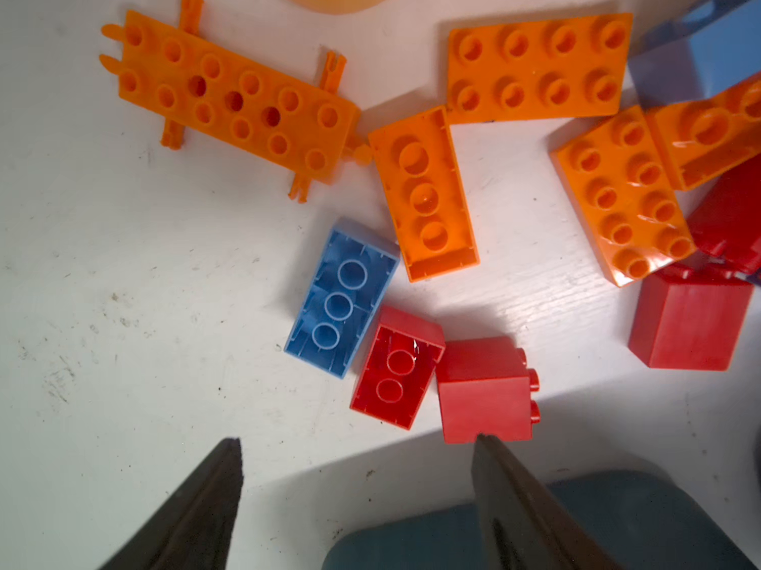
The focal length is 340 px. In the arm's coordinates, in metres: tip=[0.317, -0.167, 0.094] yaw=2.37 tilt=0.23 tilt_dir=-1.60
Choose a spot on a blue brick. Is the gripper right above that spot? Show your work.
Blue brick: at (359, 261)
Where the gripper would land: (382, 330)
Gap right in the image ≈ -0.009 m
Gap up in the image ≈ 0.034 m
Image right, in the arm's axes = (cos(yaw), sin(yaw)) = (cos(2.37), sin(2.37)) = (-0.717, 0.697)
Image up, in the arm's axes = (-sin(yaw), cos(yaw)) = (-0.697, -0.717)
Move = gap right * image right + gap up * image up = -0.009 * (-0.717, 0.697) + 0.034 * (-0.697, -0.717) = (-0.017, -0.031) m
New position = tip + move = (0.317, -0.167) + (-0.017, -0.031) = (0.300, -0.198) m
Length of the move = sqrt((-0.017)^2 + (-0.031)^2) = 0.035 m
Lined up (within 0.02 m)? 0.035 >= 0.02, so no
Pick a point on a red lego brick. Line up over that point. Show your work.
Red lego brick: at (487, 383)
Where the gripper would land: (382, 330)
Gap right in the image ≈ 0.047 m
Gap up in the image ≈ -0.012 m
Image right, in the arm's axes = (cos(yaw), sin(yaw)) = (cos(2.37), sin(2.37)) = (-0.717, 0.697)
Image up, in the arm's axes = (-sin(yaw), cos(yaw)) = (-0.697, -0.717)
Move = gap right * image right + gap up * image up = 0.047 * (-0.717, 0.697) + (-0.012) * (-0.697, -0.717) = (-0.025, 0.041) m
New position = tip + move = (0.317, -0.167) + (-0.025, 0.041) = (0.292, -0.126) m
Length of the move = sqrt((-0.025)^2 + 0.041^2) = 0.048 m
Lined up already (within 0.02 m)? 0.048 >= 0.02, so no
